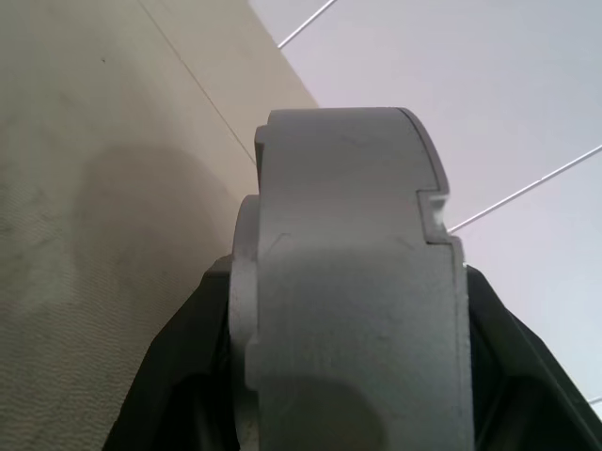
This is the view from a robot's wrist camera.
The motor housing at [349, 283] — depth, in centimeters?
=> The depth of the motor housing at [349, 283] is 6.1 centimeters.
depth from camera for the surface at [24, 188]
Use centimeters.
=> Relative to the camera, the surface at [24, 188] sits at a depth of 11.8 centimeters.
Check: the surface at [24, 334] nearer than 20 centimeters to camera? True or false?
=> True.
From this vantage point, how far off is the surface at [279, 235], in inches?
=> Along the camera's viewing axis, the surface at [279, 235] is 2.5 inches out.
